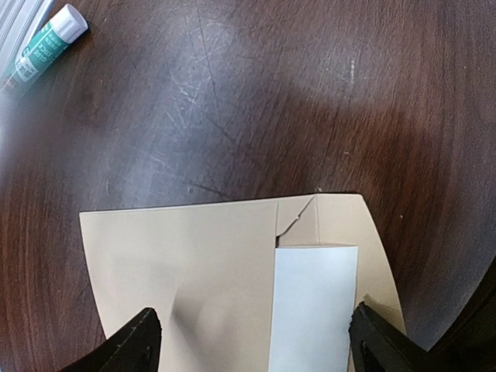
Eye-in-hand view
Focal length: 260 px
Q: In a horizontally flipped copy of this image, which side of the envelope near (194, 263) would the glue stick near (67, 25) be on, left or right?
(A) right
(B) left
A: (A)
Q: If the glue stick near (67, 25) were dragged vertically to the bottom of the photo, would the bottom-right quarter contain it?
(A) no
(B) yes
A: (A)
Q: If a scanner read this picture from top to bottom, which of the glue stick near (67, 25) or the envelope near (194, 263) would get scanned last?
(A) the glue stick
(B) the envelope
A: (B)
